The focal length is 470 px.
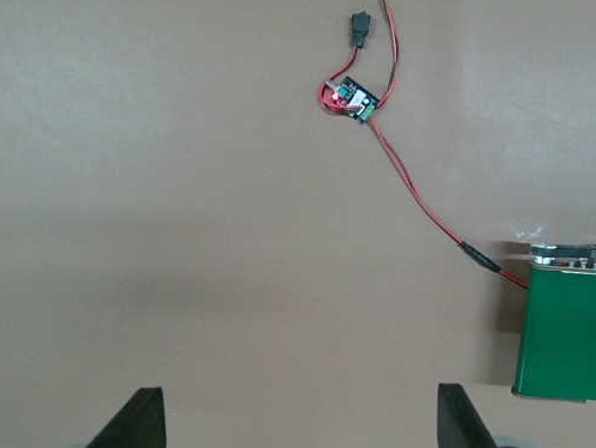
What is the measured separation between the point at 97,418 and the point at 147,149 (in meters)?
0.36

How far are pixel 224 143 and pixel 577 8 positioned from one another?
44.8 centimetres

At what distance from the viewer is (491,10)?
525 millimetres

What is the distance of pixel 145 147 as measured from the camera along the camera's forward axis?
575 mm

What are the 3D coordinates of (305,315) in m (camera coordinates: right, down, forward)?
(0.011, 0.116, 0.589)

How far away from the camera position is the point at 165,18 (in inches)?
21.76

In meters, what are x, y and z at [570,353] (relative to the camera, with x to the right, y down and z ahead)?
(0.310, 0.148, 0.504)

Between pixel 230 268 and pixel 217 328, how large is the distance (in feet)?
0.26

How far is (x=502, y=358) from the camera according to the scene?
1.899 feet

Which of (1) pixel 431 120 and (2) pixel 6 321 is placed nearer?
(1) pixel 431 120

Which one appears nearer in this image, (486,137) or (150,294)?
(486,137)

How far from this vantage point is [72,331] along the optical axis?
61.1 cm

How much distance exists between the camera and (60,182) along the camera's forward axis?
58.7cm

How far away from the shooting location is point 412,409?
0.59 metres

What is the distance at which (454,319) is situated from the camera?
57.6 centimetres

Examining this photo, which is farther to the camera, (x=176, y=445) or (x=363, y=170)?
(x=176, y=445)

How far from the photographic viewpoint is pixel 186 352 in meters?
0.61

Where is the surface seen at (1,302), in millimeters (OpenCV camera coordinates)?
(-373, 99, 612)

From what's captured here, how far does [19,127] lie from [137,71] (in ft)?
0.52

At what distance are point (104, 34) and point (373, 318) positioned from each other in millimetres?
472

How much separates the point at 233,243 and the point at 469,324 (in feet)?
1.03
